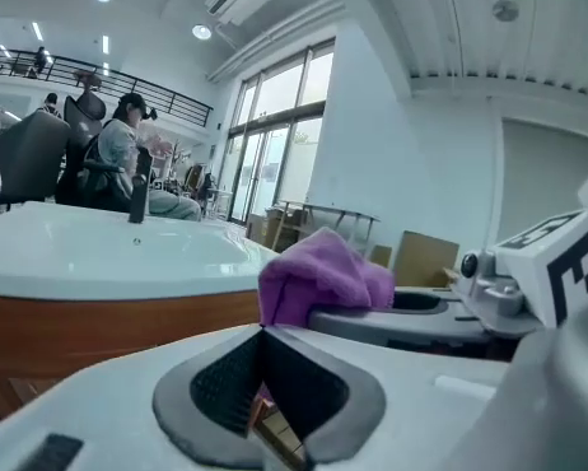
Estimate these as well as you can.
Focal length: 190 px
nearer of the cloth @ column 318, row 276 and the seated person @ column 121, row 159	cloth
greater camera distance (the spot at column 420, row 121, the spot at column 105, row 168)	spot at column 420, row 121
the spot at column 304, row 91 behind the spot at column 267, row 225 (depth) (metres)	1.102
